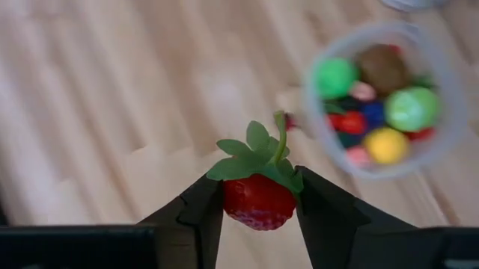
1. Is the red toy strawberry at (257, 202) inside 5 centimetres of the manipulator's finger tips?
Yes.
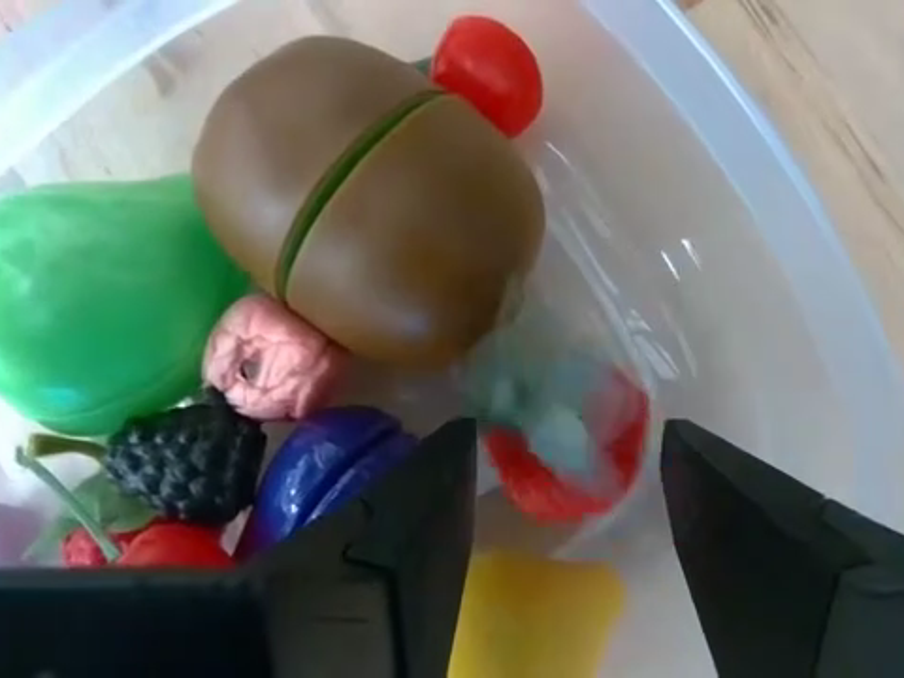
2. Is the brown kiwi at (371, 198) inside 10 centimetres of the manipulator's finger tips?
Yes.
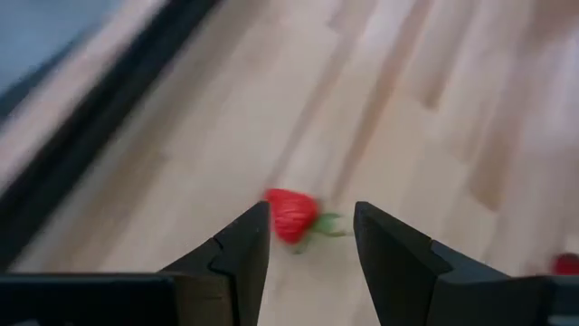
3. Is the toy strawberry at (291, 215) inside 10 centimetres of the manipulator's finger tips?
Yes.
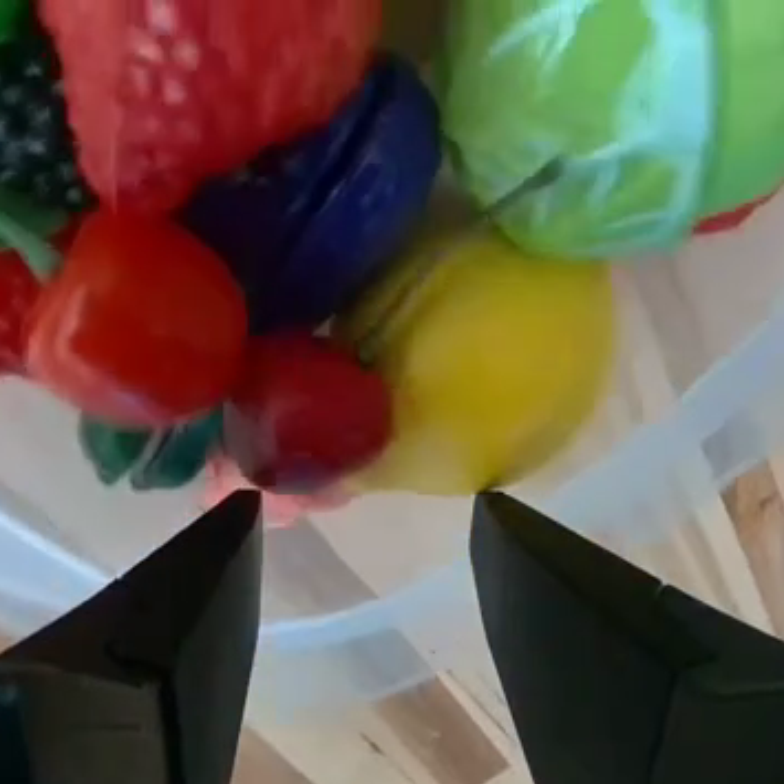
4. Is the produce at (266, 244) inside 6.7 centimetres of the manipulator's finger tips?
Yes.
